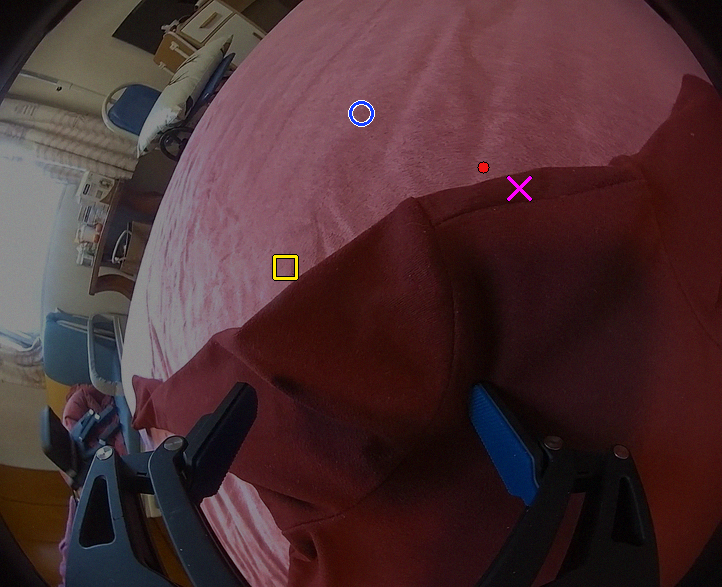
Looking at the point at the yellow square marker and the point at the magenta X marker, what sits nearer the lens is the point at the magenta X marker.
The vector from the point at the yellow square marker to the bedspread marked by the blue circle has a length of 4.7in.
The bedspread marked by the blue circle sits 6.3in from the camera.
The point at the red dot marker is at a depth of 4.4in.
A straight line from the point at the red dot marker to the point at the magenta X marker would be 1.0in long.
